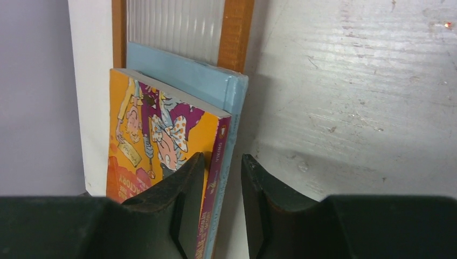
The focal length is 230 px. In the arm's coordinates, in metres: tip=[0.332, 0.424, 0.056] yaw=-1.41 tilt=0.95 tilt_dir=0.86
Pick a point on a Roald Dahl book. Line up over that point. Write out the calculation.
Roald Dahl book: at (161, 135)
Going straight down, the gripper lands at: (226, 156)
Offset right in the picture ≈ -0.055 m
Offset up in the picture ≈ 0.008 m
Picture right, in the arm's axes = (cos(yaw), sin(yaw)) = (cos(-1.41), sin(-1.41)) = (0.160, -0.987)
Picture up, in the arm's axes = (-sin(yaw), cos(yaw)) = (0.987, 0.160)
Move = offset right × picture right + offset up × picture up = -0.055 × (0.160, -0.987) + 0.008 × (0.987, 0.160) = (-0.001, 0.056) m
Goal = tip + move = (0.332, 0.424) + (-0.001, 0.056) = (0.331, 0.480) m
Length of the move = √((-0.001)² + 0.056²) = 0.056 m
Lined up before moving (within 0.02 m)? 0.056 ≥ 0.02, so no
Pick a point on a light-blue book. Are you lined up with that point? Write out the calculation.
Light-blue book: at (188, 75)
Going straight down, the gripper lands at: (226, 156)
Offset right in the picture ≈ -0.038 m
Offset up in the picture ≈ 0.052 m
Picture right, in the arm's axes = (cos(yaw), sin(yaw)) = (cos(-1.41), sin(-1.41)) = (0.160, -0.987)
Picture up, in the arm's axes = (-sin(yaw), cos(yaw)) = (0.987, 0.160)
Move = offset right × picture right + offset up × picture up = -0.038 × (0.160, -0.987) + 0.052 × (0.987, 0.160) = (0.045, 0.046) m
Goal = tip + move = (0.332, 0.424) + (0.045, 0.046) = (0.377, 0.470) m
Length of the move = √(0.045² + 0.046²) = 0.064 m
Lined up (within 0.02 m)? 0.064 ≥ 0.02, so no
